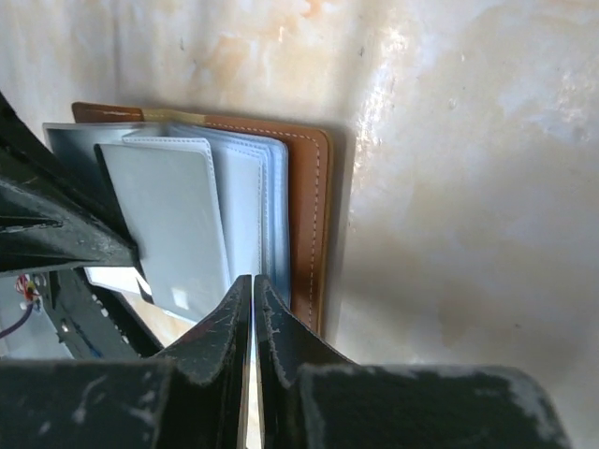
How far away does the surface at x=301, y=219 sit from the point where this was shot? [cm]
13.5 centimetres

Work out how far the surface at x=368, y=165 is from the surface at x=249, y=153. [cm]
3.9 centimetres

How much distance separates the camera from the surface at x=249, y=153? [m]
0.134 metres

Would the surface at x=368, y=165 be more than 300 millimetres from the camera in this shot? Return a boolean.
False

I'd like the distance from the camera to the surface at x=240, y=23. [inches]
5.5 inches

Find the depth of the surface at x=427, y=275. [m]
0.117 metres

